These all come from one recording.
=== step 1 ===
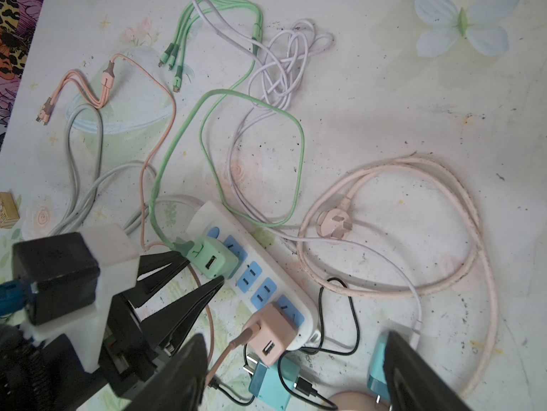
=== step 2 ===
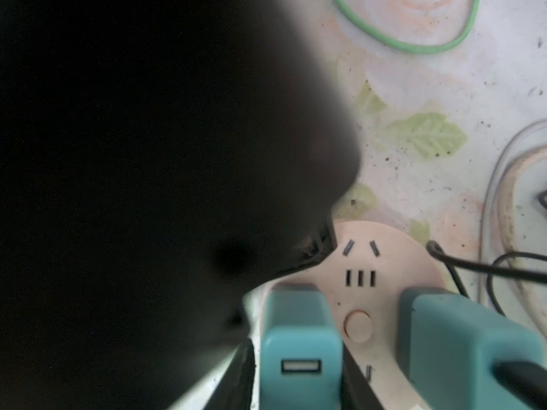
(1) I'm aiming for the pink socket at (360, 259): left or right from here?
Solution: The pink socket at (360, 259) is positioned to the gripper's right.
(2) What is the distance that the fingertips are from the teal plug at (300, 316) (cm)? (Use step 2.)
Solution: The teal plug at (300, 316) sits 2.4 centimetres from the gripper's fingertips.
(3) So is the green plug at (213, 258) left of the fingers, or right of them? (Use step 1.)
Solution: The lateral correction needed for the green plug at (213, 258) is to the left.
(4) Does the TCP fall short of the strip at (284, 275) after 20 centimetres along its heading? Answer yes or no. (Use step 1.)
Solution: No
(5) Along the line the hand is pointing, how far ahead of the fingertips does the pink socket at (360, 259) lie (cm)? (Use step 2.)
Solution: Counting only the direction the gripper points, the pink socket at (360, 259) is ahead of the jaw tips by 3.3 centimetres.
